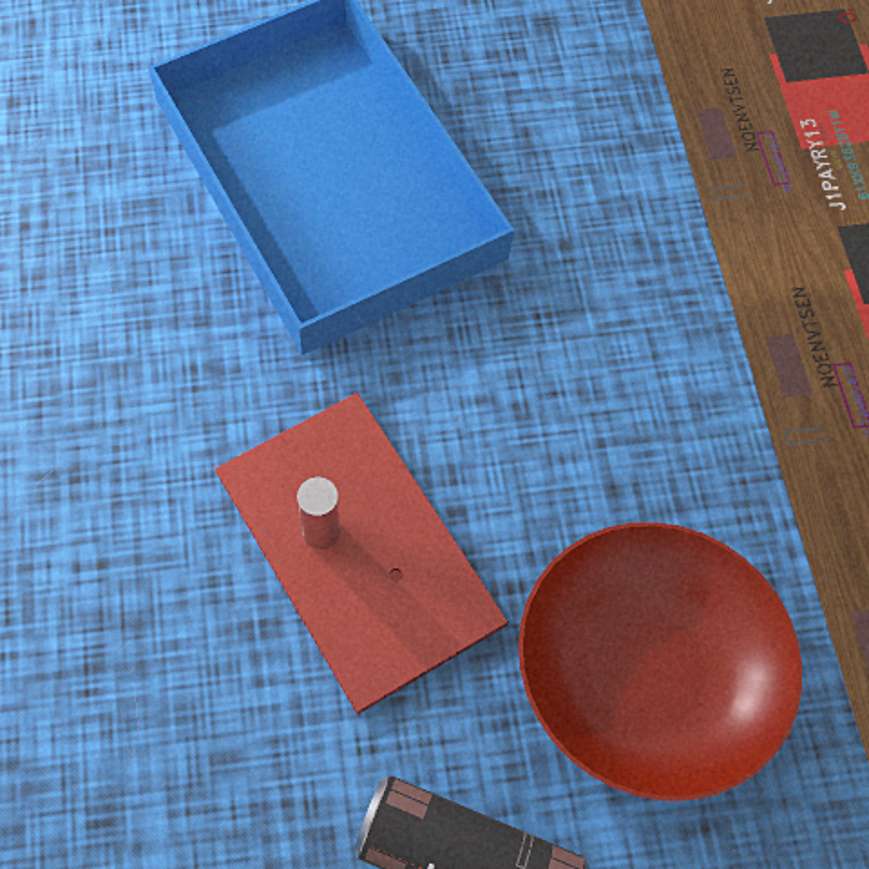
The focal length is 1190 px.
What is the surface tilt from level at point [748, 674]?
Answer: 38 deg
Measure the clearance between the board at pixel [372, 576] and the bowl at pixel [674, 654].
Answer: 2.3 cm
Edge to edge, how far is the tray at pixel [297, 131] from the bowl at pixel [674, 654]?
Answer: 22.9 cm
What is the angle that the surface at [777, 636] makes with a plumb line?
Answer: 34 deg
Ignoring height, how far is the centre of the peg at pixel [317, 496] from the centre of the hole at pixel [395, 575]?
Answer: 6.0 cm
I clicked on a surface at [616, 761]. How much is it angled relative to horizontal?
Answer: 43 deg
